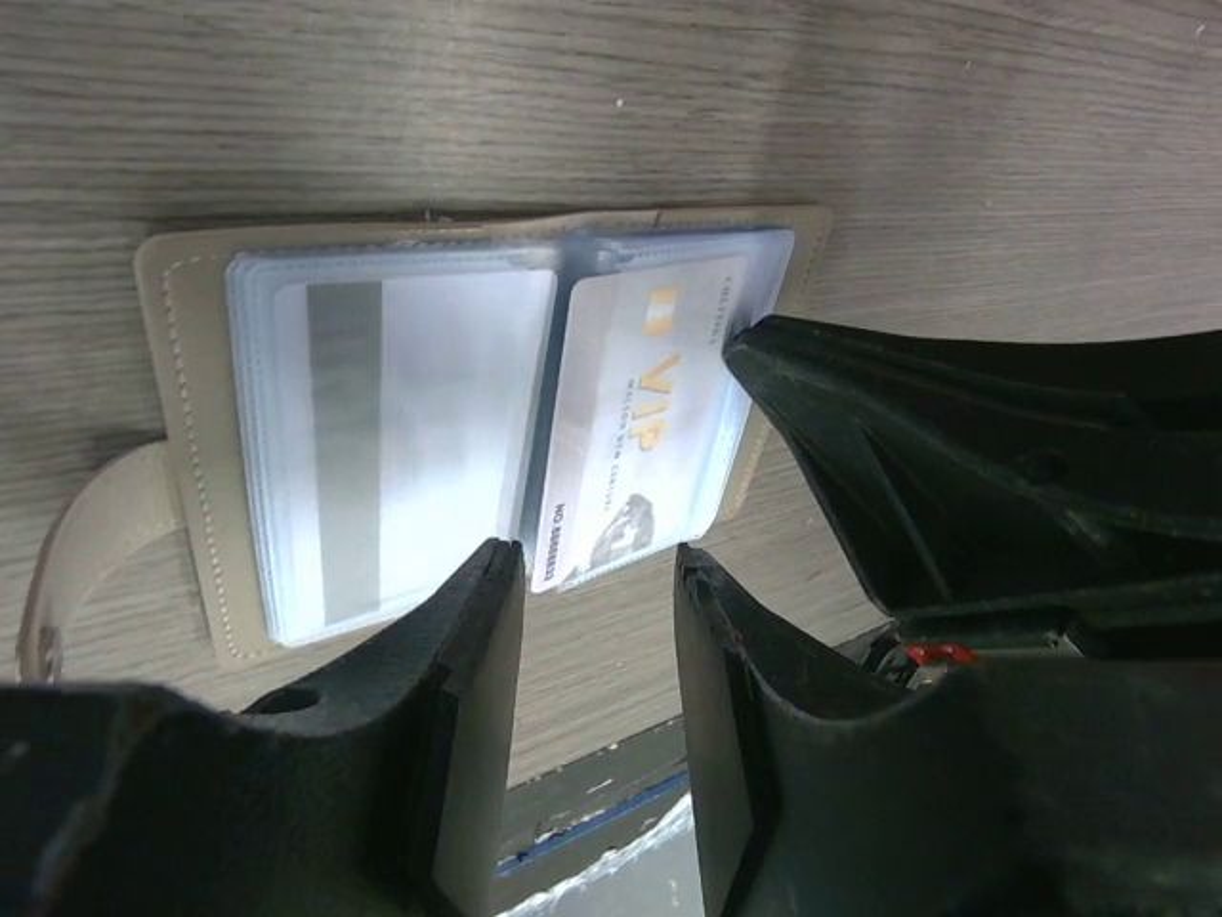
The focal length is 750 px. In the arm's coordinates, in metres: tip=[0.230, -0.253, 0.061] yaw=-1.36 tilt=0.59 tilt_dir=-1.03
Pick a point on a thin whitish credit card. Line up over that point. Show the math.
Thin whitish credit card: pixel (642, 371)
Where the gripper would land: (511, 454)
Gap right in the image ≈ 0.033 m
Gap up in the image ≈ 0.012 m
Image right, in the arm's axes = (cos(yaw), sin(yaw)) = (cos(-1.36), sin(-1.36)) = (0.209, -0.978)
Image up, in the arm's axes = (-sin(yaw), cos(yaw)) = (0.978, 0.209)
Move = gap right * image right + gap up * image up = 0.033 * (0.209, -0.978) + 0.012 * (0.978, 0.209) = (0.019, -0.030) m
Goal = tip + move = (0.230, -0.253) + (0.019, -0.030) = (0.249, -0.283) m
Distance to move = sqrt(0.019^2 + (-0.030)^2) = 0.036 m
Lined up to begin with (within 0.02 m)? 0.036 >= 0.02, so no
